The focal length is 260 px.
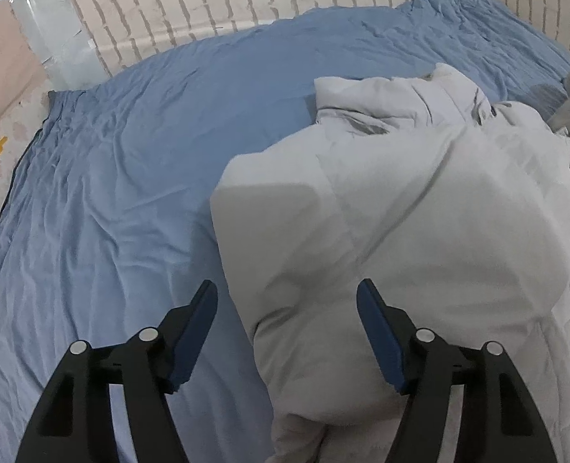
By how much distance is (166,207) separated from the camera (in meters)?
0.27

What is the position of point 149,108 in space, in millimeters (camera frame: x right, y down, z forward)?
(-291, -260, 450)

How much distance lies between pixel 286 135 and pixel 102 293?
280mm

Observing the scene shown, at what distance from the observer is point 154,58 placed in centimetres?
68.9

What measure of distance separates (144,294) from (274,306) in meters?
0.14

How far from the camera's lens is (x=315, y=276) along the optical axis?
146 millimetres

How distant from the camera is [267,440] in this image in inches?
5.16

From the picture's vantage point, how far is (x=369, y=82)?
231mm

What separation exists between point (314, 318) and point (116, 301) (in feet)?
0.66

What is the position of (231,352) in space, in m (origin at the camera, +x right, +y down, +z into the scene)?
(-0.039, 0.090, 0.172)

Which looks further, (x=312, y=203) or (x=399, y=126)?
(x=399, y=126)

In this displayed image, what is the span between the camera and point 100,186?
32.4 cm

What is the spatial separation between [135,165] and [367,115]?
12.82 inches

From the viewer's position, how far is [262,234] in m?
0.17

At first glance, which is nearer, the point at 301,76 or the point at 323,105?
the point at 323,105

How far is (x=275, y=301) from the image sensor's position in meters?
0.15

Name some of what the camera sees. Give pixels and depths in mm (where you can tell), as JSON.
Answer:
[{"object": "clear plastic sheet", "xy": [47, 24]}, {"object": "pale grey padded jacket", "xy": [411, 213]}, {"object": "blue bedsheet", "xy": [126, 171], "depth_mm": 329}]

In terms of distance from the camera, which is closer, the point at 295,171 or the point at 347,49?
the point at 295,171
